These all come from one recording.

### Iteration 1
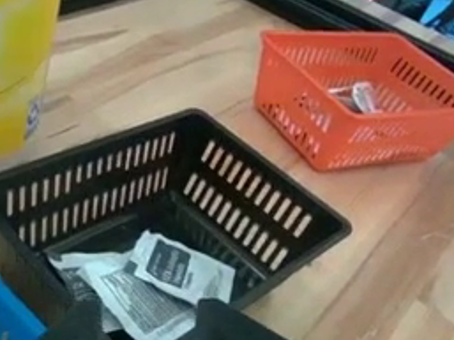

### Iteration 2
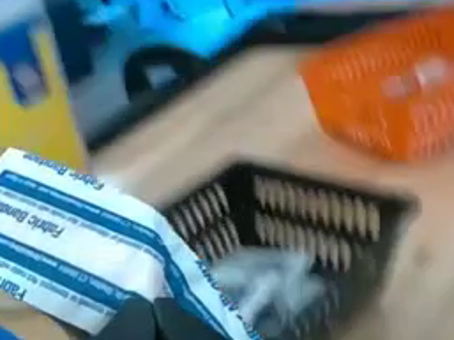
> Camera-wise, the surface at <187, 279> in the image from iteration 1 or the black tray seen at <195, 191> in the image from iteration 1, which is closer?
The surface at <187, 279> in the image from iteration 1.
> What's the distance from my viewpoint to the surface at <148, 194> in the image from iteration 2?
Roughly 0.456 meters.
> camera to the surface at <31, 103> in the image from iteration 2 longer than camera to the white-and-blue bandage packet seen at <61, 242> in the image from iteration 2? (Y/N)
Y.
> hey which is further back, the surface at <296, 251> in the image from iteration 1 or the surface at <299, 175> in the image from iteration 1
The surface at <299, 175> in the image from iteration 1.
